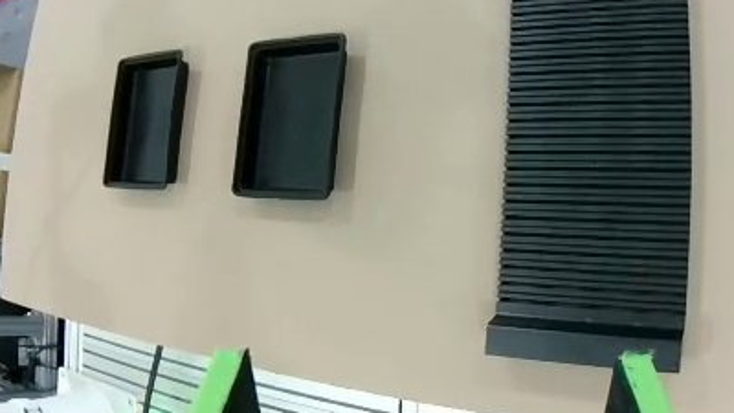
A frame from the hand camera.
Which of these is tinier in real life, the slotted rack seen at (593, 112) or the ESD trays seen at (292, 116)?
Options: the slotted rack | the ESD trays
the ESD trays
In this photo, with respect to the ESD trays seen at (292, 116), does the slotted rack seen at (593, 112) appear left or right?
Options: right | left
right
